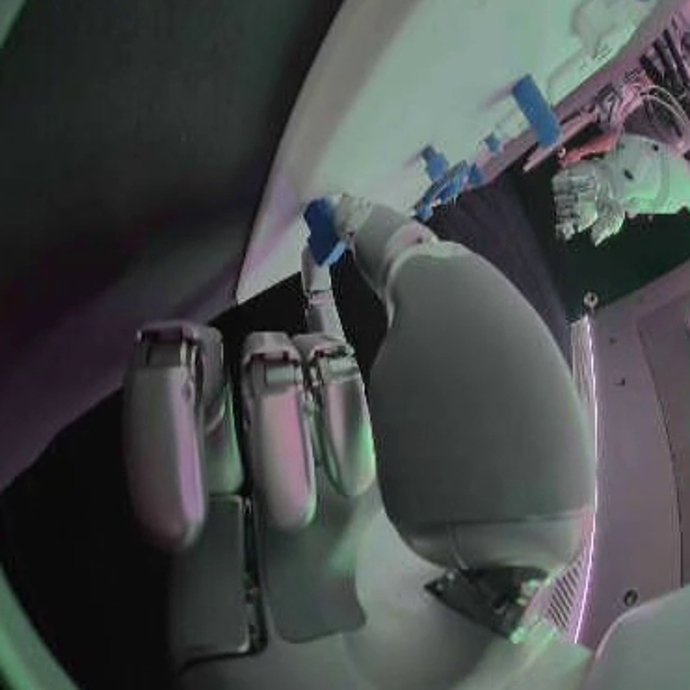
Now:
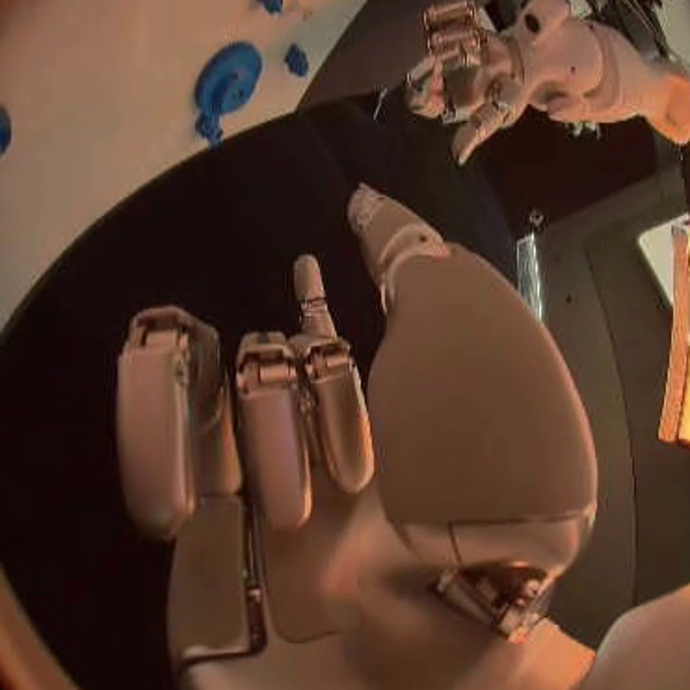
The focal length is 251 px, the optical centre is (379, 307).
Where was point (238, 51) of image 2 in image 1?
[464, 167]
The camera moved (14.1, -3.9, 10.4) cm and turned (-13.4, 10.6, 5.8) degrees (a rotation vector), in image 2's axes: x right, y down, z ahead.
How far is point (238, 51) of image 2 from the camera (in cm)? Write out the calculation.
In image 1: (464, 167)
Lens distortion: too large to triangulate
Depth ~ 13.4 cm
